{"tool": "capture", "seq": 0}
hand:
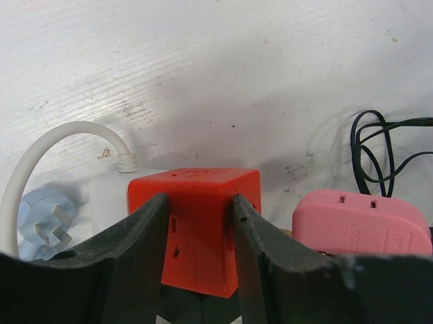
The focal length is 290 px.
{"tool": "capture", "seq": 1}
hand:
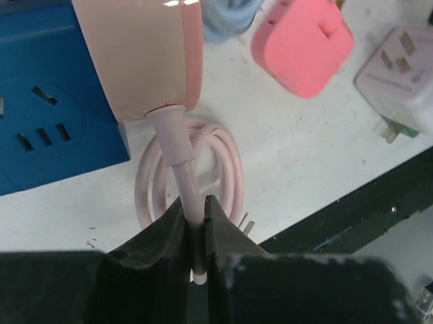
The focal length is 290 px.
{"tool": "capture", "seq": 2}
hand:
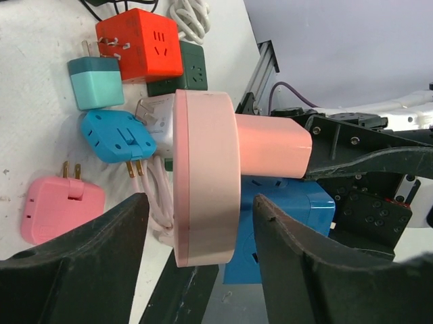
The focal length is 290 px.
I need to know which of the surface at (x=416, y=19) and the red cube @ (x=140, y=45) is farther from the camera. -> surface at (x=416, y=19)
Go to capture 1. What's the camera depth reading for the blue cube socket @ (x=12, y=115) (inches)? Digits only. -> 3.3
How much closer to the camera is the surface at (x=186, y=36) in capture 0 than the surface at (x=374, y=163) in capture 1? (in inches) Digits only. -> 4.9
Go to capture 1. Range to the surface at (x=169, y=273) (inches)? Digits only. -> 2.9
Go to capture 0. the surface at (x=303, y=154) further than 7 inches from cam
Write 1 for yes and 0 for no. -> 1
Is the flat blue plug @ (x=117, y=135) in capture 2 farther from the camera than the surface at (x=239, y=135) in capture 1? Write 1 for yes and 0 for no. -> 1
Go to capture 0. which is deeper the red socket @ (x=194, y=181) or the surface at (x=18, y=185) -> surface at (x=18, y=185)
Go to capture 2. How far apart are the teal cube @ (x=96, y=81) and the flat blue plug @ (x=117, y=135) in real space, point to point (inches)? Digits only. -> 2.0
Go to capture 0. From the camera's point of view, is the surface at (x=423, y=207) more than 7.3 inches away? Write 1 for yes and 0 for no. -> 1
